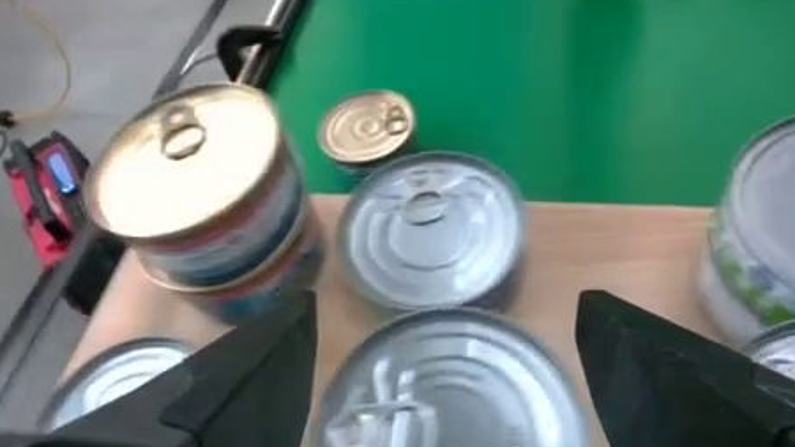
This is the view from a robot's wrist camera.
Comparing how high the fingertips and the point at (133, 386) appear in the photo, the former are higher.
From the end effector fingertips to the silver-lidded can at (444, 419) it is 7.6 centimetres.
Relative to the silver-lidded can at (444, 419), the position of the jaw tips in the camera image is higher.
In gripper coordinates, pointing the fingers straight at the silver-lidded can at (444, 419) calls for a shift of 0.4 centimetres right and 6.2 centimetres down.
